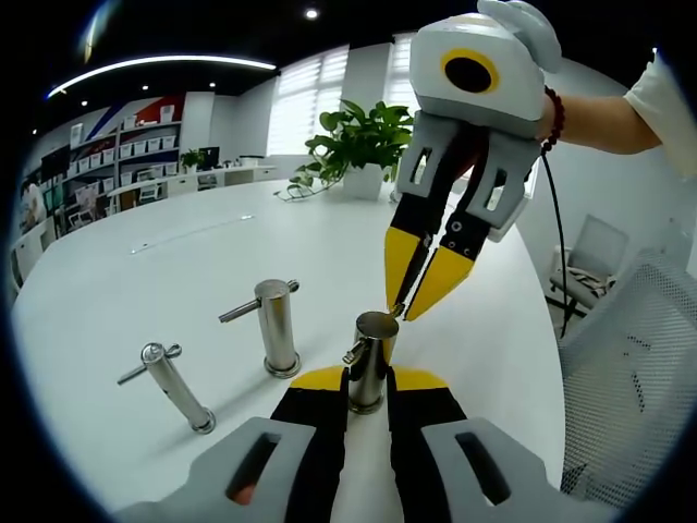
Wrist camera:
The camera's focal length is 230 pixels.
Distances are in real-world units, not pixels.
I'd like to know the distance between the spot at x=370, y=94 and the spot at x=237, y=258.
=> 111.4 in
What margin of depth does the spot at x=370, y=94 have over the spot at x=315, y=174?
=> 59.8 in
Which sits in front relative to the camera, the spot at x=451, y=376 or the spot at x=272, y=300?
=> the spot at x=272, y=300
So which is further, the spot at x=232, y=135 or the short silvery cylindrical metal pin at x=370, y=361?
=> the spot at x=232, y=135
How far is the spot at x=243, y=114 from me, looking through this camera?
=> 149.4 in
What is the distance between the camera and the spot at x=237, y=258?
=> 10.9 in
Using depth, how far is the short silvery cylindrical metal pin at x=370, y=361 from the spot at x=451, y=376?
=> 3.4 in
